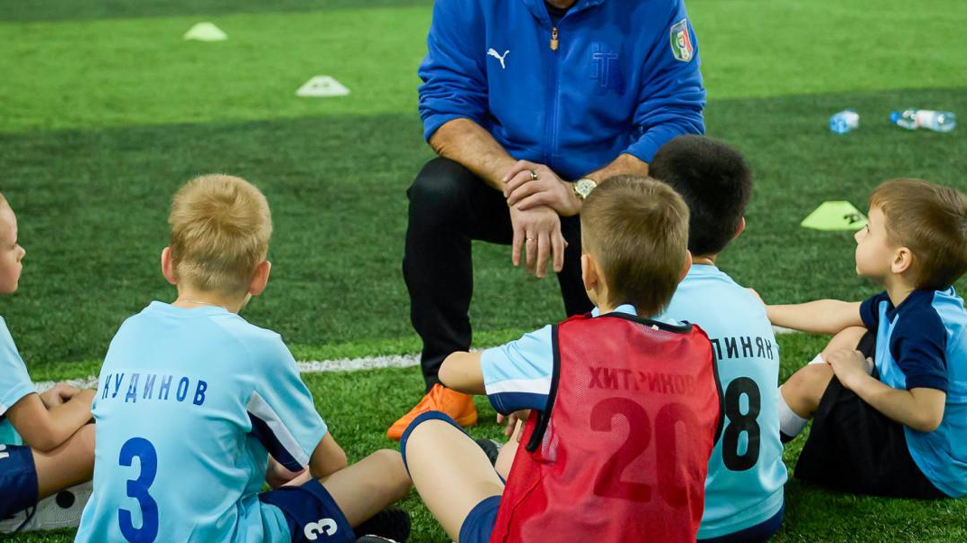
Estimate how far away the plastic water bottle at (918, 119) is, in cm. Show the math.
Edges: (889, 117), (956, 122)
Real size ≈ 30.6 cm
Size in pixels = sqrt((956 - 889)^2 + (122 - 117)^2) = 67 px
Focal length ≈ 1770 px
Distance from the camera = focal length * real size / size in pixels = 1770 * 30.6 / 67 = 808.4 cm
